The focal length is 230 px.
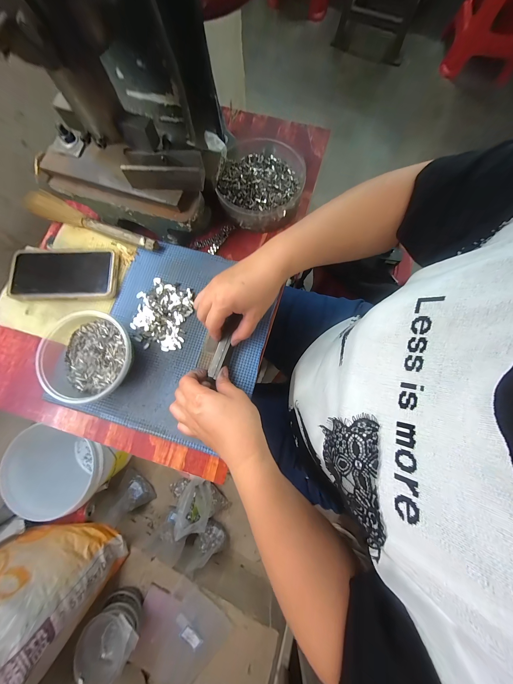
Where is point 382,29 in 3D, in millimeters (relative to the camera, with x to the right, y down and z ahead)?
(750, -1861, 1390)

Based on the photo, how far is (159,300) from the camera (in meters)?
0.343

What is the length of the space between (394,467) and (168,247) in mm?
391

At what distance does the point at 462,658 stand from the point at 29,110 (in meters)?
0.805

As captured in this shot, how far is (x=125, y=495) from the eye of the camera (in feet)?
2.886

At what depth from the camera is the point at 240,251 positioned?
0.372 metres

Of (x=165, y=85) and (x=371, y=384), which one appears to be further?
(x=165, y=85)

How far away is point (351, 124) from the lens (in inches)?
52.42

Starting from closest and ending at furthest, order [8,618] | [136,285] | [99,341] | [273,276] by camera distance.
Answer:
[273,276] < [99,341] < [136,285] < [8,618]

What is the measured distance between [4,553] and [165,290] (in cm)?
78.9

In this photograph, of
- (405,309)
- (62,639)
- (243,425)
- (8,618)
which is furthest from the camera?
(62,639)

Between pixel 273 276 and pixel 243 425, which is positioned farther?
pixel 273 276

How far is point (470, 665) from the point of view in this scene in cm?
12.6

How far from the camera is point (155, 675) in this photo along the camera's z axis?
69.0 centimetres

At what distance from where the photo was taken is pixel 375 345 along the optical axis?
0.711 feet

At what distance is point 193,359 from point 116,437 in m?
0.149

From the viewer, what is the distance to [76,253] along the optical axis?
354mm

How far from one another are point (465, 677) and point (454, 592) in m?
0.039

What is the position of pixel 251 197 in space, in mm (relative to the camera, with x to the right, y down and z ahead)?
(-8, -220, 357)

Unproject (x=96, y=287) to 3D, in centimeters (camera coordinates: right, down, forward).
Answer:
(-23.8, -8.2, 34.9)

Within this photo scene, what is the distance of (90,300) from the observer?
35.4 cm

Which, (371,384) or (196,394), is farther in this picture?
(196,394)

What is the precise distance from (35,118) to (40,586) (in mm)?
977
